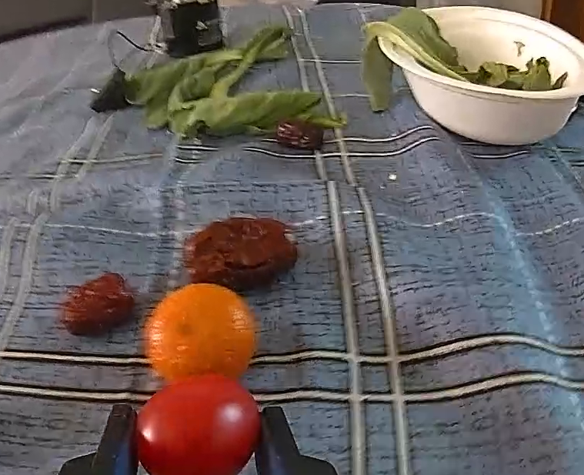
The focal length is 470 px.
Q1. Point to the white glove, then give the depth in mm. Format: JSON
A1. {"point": null, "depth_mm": null}

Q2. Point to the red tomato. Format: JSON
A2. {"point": [198, 433]}

